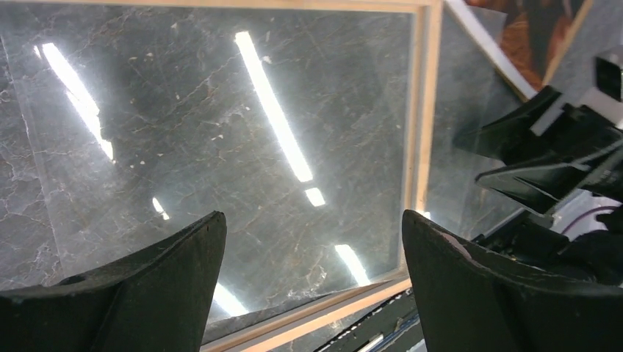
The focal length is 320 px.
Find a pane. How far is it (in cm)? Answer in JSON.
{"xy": [202, 110], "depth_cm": 24.3}
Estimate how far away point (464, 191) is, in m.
0.429
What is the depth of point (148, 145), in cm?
23.3
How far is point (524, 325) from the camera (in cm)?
6.1
